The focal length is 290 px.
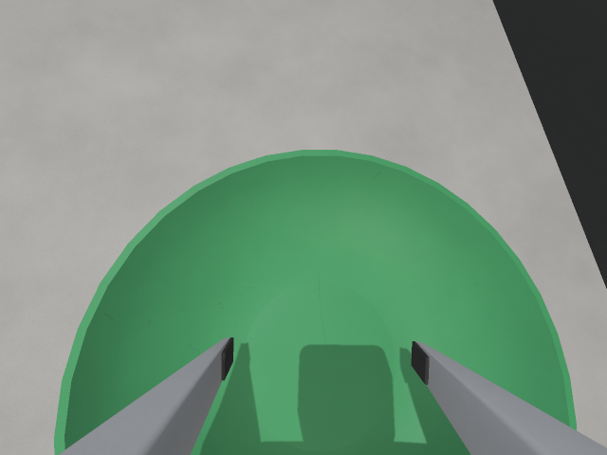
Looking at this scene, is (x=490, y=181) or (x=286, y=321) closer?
(x=286, y=321)

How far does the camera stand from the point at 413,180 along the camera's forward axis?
137 mm

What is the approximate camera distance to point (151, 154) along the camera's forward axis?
171 mm

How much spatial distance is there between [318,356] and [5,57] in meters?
0.252

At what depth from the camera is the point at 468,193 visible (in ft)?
0.623

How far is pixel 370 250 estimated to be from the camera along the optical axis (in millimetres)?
160

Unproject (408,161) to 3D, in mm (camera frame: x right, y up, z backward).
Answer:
(68, 43, -191)

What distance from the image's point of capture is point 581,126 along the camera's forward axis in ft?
4.633

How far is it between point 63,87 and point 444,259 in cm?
23.8

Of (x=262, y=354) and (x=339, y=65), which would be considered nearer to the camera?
(x=262, y=354)

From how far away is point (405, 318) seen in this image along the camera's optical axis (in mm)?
158

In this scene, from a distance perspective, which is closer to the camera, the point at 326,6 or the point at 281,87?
the point at 281,87

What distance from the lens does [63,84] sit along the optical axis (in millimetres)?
176

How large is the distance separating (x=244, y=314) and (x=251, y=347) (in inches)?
0.65

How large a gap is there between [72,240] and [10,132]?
75 mm

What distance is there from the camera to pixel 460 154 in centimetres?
19.8

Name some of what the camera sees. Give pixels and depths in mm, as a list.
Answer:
- bowl [315,311]: 154 mm

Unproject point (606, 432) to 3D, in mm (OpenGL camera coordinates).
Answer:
(165, -112, -160)
